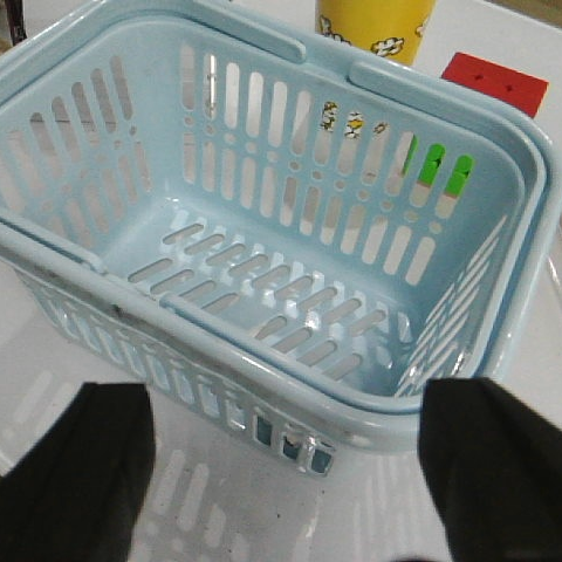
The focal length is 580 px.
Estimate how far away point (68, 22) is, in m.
0.358
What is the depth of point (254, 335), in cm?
44.2
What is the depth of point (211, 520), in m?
0.369
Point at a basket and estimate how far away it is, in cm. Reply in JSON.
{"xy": [292, 227], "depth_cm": 48.0}
